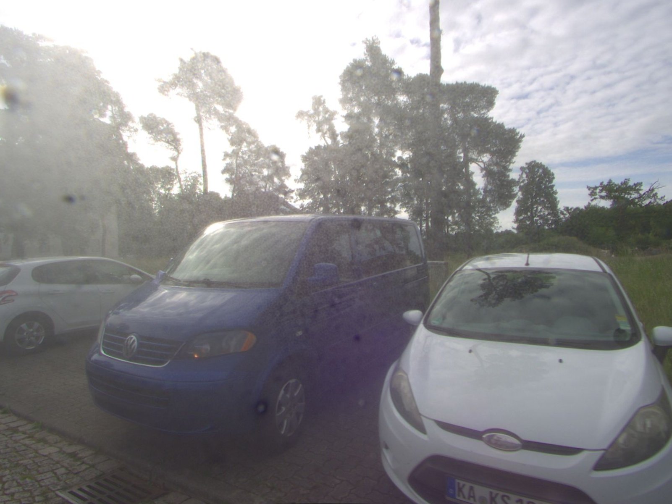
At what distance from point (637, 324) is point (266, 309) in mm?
2483

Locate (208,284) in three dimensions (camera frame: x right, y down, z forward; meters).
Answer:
(-1.09, 0.27, 3.50)

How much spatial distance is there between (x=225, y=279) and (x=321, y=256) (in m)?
1.35

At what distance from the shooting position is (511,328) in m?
4.15

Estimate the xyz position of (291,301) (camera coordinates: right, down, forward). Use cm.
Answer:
(-36, 38, 331)

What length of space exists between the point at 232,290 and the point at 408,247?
10.5 ft

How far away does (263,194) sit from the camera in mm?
65403

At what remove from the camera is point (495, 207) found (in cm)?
4547

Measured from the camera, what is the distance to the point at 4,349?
6.67 m

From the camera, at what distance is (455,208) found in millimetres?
53815

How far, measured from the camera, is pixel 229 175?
64.4 metres

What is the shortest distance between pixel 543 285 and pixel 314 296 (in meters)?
1.86

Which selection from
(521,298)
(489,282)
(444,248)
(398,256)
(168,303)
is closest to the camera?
(168,303)

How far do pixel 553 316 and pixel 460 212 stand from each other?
50.3 metres

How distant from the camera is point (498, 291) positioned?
4.22 meters

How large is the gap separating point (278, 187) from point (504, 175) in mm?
30959

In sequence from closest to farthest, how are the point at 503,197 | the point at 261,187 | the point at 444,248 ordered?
the point at 444,248
the point at 503,197
the point at 261,187

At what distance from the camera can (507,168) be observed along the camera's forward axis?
4433cm

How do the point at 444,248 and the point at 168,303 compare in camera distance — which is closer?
the point at 168,303

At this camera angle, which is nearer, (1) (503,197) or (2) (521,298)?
(2) (521,298)

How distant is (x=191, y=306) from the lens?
3.12 meters

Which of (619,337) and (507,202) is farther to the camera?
(507,202)

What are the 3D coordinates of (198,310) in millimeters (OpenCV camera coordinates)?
(-1031, 423, 3054)
